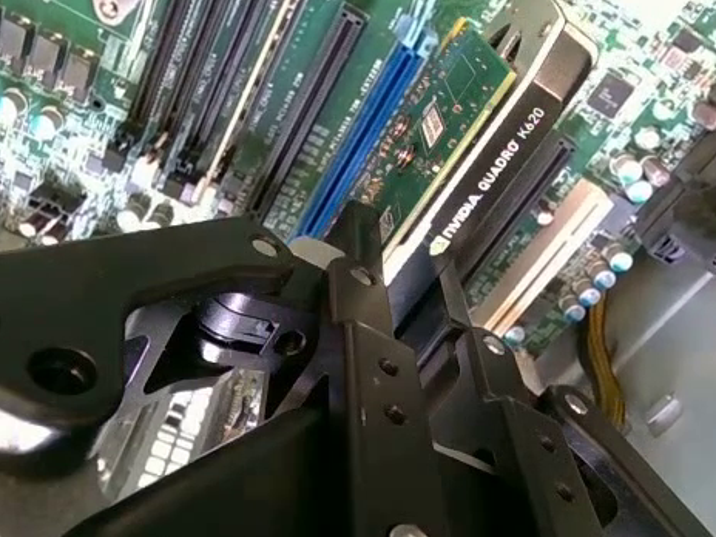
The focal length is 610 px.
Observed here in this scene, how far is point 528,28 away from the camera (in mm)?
125

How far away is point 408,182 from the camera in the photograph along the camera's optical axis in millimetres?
139

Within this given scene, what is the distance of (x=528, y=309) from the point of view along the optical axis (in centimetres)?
24.1

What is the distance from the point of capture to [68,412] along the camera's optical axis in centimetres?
6.2

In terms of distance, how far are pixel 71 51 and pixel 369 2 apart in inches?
3.75

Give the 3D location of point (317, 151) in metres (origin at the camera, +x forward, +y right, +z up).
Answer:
(0.213, -0.014, 0.041)

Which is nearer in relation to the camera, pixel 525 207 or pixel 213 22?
pixel 213 22

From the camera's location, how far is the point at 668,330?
211 mm

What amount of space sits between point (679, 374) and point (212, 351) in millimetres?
164

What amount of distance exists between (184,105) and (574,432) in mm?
158

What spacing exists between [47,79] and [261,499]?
0.183 m

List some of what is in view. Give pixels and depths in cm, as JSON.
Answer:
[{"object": "gpu", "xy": [468, 141], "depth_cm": 12.3}]

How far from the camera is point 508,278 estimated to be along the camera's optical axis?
9.17 inches

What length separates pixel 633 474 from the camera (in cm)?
10.3

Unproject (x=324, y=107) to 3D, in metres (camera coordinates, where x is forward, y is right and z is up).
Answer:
(0.205, -0.011, 0.054)

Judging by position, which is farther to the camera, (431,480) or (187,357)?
(187,357)

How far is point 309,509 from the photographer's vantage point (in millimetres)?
70

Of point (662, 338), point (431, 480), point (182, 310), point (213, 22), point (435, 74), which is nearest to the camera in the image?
point (431, 480)
